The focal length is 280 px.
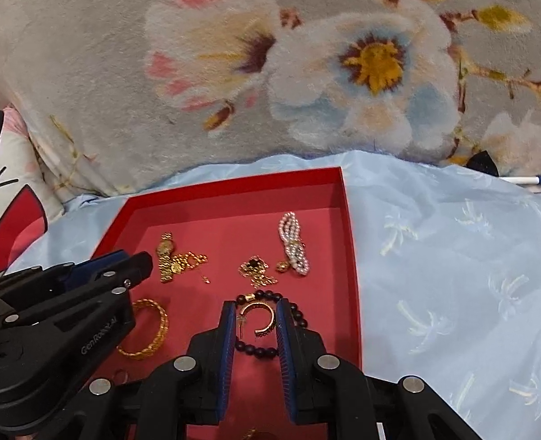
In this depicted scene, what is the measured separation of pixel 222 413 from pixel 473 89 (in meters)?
0.352

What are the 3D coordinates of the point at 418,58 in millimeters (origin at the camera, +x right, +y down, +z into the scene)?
(153, -168, 223)

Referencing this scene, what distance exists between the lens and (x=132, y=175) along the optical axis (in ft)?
1.397

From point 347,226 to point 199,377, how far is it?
0.532 ft

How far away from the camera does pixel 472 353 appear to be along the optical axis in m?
0.147

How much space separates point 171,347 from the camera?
20.0 cm

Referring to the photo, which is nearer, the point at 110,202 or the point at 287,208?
the point at 287,208

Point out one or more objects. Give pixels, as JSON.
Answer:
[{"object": "dark beaded bracelet", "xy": [293, 307]}, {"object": "gold hoop earring", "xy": [258, 316]}]

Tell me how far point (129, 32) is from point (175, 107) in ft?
0.393

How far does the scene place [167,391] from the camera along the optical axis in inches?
2.36

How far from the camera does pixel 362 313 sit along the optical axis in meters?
0.197

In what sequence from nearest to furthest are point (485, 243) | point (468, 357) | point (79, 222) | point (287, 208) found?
point (468, 357) → point (485, 243) → point (287, 208) → point (79, 222)

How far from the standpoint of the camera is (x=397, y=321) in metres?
0.186

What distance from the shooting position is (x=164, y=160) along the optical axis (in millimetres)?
403

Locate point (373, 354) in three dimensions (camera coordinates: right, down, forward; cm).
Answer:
(7.4, 9.4, 17.2)

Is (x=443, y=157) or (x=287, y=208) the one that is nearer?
(x=287, y=208)

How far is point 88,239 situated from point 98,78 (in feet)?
0.761

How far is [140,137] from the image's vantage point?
0.369 metres
